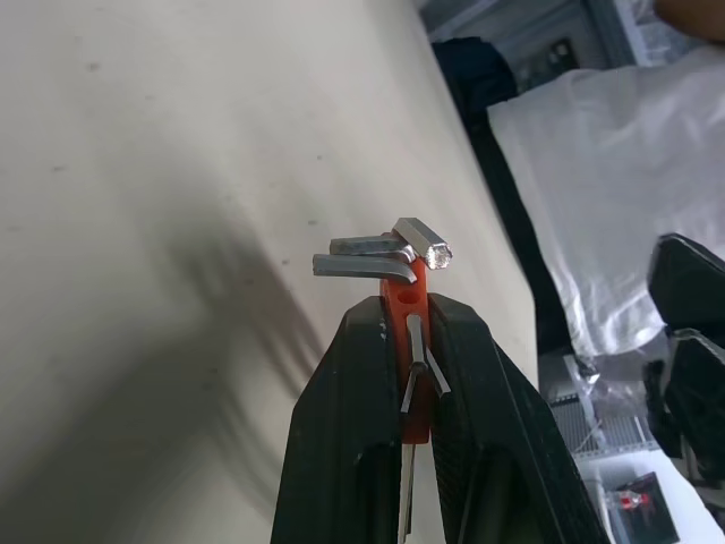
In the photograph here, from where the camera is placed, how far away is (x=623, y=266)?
56.1cm

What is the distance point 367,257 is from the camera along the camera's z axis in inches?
3.54

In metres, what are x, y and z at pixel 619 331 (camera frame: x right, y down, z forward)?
(0.347, 0.077, 0.603)

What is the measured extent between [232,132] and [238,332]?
58 mm

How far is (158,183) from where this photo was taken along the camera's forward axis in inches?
3.63

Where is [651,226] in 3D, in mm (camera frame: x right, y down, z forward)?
(350, -60, 539)

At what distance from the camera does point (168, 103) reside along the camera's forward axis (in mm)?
103

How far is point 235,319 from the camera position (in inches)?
3.89

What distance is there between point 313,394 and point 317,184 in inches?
3.96

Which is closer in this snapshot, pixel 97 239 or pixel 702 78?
pixel 97 239

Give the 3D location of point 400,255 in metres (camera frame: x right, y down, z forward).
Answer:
(0.007, -0.004, 0.093)

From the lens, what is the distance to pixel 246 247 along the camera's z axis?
110mm

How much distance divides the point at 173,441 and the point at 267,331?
0.115 ft

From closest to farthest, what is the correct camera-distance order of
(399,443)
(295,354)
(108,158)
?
(399,443) → (108,158) → (295,354)

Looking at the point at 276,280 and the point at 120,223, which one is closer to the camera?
the point at 120,223

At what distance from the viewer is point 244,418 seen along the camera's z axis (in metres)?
0.09

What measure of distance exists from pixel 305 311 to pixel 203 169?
45 millimetres

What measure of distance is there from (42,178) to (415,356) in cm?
6.9

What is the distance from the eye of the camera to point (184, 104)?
108mm

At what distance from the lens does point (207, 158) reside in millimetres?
109

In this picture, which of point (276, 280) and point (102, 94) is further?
point (276, 280)

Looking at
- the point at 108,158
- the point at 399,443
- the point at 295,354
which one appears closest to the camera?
the point at 399,443

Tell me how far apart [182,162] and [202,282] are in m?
0.03
